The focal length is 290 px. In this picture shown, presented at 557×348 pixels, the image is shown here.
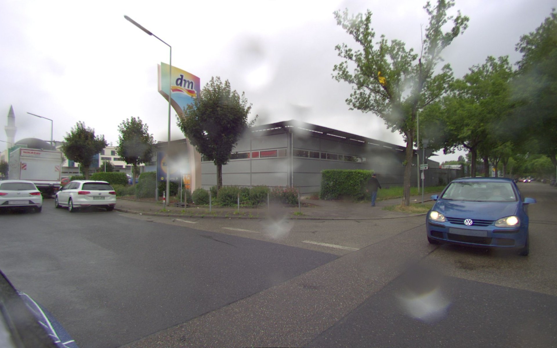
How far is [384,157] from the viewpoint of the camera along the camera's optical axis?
107 feet

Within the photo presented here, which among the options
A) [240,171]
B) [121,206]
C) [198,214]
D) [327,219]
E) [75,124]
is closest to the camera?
[327,219]

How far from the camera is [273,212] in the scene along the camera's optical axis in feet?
37.8

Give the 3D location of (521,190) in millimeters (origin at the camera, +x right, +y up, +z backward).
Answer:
(5741, -386, -6727)

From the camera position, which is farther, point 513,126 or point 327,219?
point 513,126

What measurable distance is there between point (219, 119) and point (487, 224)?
12.4 metres

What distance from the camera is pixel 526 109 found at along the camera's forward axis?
2280 cm

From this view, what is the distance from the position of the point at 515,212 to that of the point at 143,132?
82.1 ft

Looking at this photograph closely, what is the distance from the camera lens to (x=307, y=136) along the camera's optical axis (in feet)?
71.1

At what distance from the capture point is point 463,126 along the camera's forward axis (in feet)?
81.1

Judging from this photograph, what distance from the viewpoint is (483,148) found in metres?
32.1

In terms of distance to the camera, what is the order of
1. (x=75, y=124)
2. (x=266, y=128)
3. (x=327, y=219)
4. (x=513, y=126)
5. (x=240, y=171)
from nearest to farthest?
1. (x=327, y=219)
2. (x=266, y=128)
3. (x=240, y=171)
4. (x=513, y=126)
5. (x=75, y=124)

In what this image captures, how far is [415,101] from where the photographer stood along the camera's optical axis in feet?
43.1

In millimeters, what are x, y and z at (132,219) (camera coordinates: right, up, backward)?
(-5409, -1701, -11020)

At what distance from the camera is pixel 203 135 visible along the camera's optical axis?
15.6 meters

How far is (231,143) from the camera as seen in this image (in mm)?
16018

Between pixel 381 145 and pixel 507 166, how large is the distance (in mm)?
70796

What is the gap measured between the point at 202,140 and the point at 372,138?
56.4 ft

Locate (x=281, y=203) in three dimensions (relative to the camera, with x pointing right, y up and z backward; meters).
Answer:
(0.36, -1.44, -14.18)

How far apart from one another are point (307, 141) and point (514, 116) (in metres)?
18.5

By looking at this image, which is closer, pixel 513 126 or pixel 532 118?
pixel 532 118

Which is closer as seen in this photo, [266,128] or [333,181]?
[333,181]

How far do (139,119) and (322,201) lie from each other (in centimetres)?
1787
